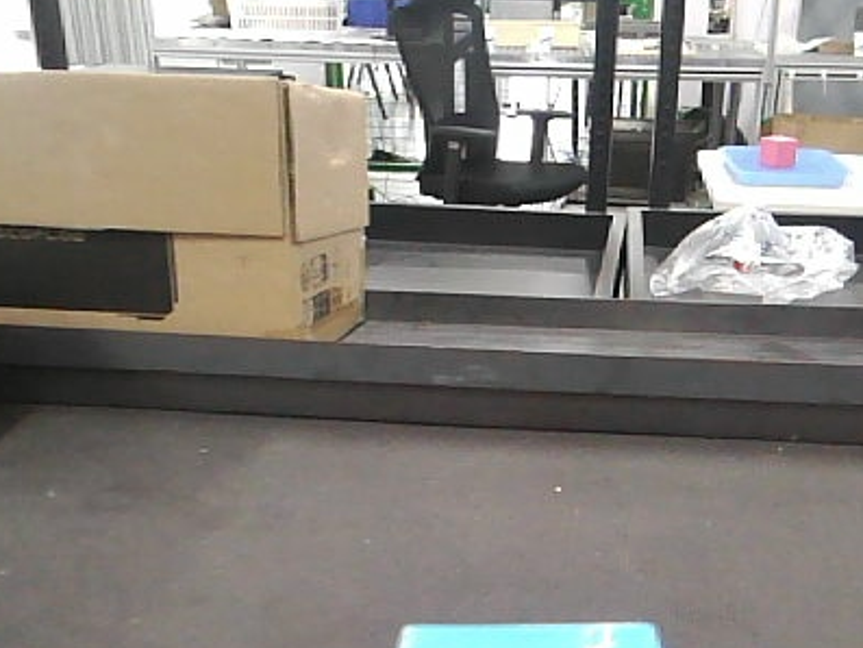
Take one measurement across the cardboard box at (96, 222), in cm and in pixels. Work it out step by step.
Real span ≈ 21.1 cm
Edge pixels: (94, 325), (101, 73)
Apparent span = √((101 − 94)² + (325 − 73)²) = 252 px
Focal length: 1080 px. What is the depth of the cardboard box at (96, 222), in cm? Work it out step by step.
Distance from the camera = focal length × real span / apparent span = 1080 × 21.1 / 252 = 90.4 cm
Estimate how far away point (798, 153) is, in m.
2.120
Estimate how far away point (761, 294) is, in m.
1.512
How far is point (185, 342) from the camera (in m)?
0.933
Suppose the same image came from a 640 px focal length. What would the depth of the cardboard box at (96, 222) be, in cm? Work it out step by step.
Distance from the camera = focal length × real span / apparent span = 640 × 21.1 / 252 = 53.6 cm
